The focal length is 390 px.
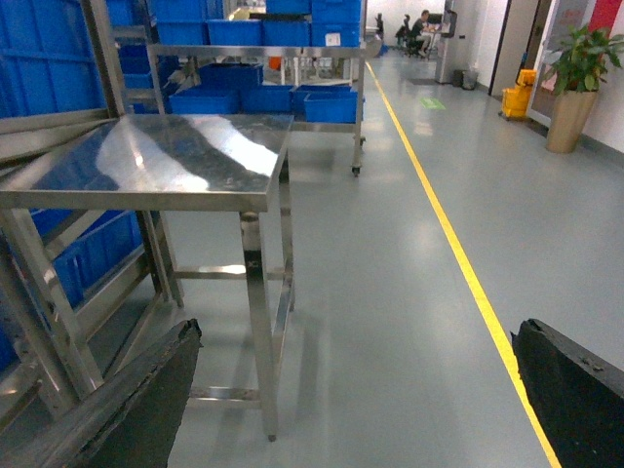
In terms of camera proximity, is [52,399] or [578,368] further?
[52,399]

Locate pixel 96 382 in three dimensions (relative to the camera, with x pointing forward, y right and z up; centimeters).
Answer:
(102.3, -58.2, -37.0)

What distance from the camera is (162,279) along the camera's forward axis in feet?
5.080

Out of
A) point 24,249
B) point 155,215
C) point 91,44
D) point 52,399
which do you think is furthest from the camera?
point 155,215

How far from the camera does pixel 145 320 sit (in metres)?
1.452

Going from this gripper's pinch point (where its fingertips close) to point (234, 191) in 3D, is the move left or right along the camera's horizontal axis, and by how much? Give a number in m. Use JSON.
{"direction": "left", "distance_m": 0.161}

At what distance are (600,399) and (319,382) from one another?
1302 millimetres

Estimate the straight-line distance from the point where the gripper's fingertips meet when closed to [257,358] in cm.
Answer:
88.7

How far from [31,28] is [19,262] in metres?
0.602

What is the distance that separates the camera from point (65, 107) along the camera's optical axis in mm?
1096

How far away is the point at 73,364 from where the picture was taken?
3.150 ft

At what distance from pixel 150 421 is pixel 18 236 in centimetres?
90.0

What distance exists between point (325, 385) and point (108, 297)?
768 millimetres

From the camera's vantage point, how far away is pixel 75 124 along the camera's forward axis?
104.5 cm

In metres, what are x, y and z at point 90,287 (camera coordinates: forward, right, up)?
(1.264, -0.737, -0.147)

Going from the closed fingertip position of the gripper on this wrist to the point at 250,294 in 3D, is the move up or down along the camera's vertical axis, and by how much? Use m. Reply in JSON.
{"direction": "down", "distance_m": 0.090}

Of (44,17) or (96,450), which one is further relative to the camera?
(44,17)

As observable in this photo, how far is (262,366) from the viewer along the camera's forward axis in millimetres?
952

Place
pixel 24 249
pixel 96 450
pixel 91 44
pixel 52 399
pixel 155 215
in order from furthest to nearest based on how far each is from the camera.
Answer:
pixel 155 215, pixel 91 44, pixel 52 399, pixel 24 249, pixel 96 450

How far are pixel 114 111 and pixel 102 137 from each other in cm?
25.1

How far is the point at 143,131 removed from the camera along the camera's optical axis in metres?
1.088

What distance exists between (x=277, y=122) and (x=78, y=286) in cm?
78.8

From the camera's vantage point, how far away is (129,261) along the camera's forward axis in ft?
4.705

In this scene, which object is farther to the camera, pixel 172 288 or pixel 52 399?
pixel 172 288

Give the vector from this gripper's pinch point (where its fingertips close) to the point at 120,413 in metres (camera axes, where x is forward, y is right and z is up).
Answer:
(-0.034, -0.043, -0.007)

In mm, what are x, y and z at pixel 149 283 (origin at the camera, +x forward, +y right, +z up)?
(1738, -749, -184)

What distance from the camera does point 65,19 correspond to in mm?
1076
